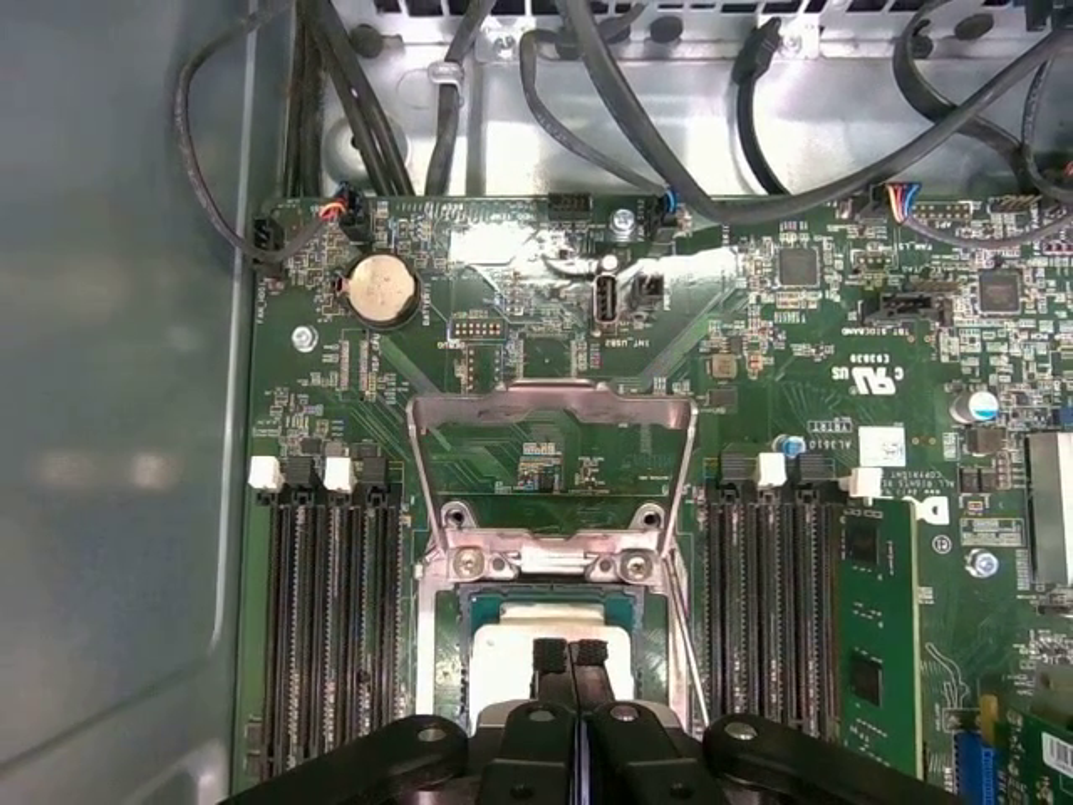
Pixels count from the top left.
1. Is the round battery more than 2 inches wide, edge to edge?
Nope
2. Estimate depth: the chip. Measure in inches. Roughly is fine.
7 inches
3. Work out how far the cover is from the camera's viewpoint. Measure in inches. Roughly is fine.
8 inches
